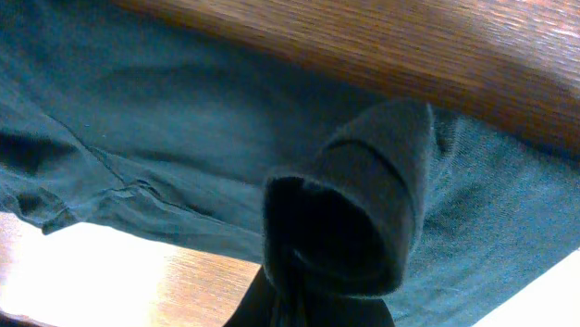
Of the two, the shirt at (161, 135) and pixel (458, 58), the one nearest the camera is pixel (458, 58).
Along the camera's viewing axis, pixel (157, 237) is 20.5 centimetres out.
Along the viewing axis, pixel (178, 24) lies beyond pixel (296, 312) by 5.8 centimetres.
